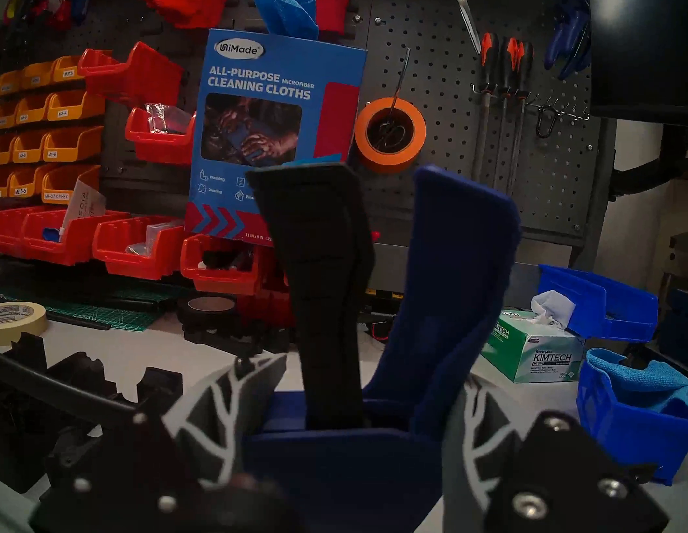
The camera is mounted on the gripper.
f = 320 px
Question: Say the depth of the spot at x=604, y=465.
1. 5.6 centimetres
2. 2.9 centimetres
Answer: 1

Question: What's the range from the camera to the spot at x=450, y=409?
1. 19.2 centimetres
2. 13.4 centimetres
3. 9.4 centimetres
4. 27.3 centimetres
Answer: 3

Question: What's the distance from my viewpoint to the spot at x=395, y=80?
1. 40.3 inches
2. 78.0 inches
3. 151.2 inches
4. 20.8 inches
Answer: 4

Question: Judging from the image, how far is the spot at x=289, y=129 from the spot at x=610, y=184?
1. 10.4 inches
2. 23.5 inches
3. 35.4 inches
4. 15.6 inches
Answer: 2

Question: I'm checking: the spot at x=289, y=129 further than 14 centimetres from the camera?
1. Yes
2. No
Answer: 1

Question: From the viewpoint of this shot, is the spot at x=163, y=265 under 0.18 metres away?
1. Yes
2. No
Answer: 2

